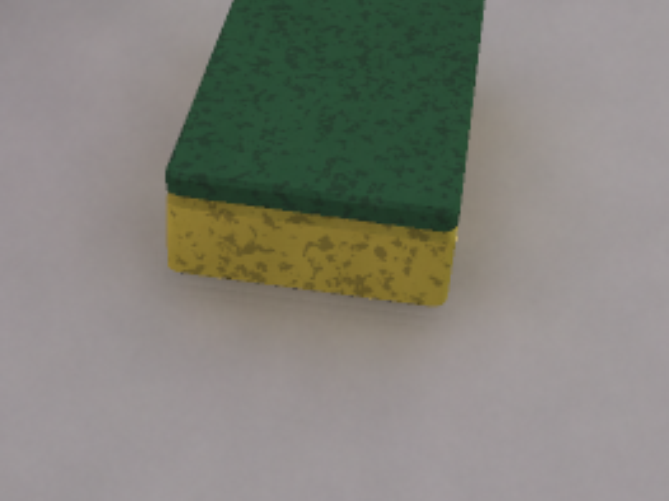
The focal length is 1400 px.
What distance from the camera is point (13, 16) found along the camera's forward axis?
1.186 ft

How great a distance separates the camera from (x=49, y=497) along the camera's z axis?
0.247m

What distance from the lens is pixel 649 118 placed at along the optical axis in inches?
13.59

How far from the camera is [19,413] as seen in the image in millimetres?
261
